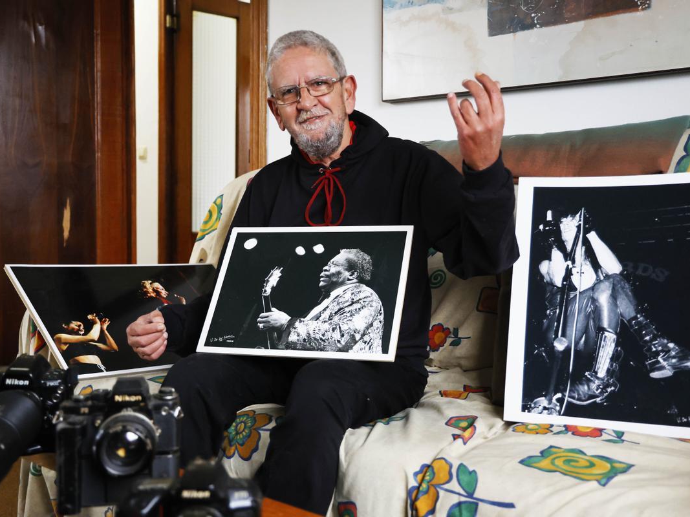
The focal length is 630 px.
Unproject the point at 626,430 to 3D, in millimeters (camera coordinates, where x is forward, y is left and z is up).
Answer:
(1026, -457, -279)

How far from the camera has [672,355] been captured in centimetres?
104

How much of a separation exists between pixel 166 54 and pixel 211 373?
2681mm

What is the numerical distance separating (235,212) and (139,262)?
188cm

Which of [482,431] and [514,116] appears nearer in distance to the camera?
[482,431]

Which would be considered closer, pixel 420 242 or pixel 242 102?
pixel 420 242

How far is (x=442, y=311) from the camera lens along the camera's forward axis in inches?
58.4

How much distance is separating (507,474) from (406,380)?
0.33 m

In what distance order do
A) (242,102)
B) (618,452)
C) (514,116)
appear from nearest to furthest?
1. (618,452)
2. (514,116)
3. (242,102)

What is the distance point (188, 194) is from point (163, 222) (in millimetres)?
215

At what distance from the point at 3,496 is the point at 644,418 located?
163 cm

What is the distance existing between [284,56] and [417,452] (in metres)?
0.92

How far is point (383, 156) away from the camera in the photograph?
1.39 meters

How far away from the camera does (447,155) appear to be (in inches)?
61.6

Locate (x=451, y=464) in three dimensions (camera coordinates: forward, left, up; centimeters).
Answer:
(95, -16, -31)

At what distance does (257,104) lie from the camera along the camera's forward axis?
241cm

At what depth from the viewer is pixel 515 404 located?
1.10 metres

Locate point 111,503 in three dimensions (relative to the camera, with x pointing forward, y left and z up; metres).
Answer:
(0.68, 0.25, -0.26)

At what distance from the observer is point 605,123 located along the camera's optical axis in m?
1.63

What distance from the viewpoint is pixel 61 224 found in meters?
3.03

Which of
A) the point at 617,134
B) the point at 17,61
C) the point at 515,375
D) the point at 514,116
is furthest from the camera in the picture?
the point at 17,61

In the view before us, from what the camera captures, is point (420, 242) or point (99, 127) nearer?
point (420, 242)

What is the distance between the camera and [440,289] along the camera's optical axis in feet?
4.96
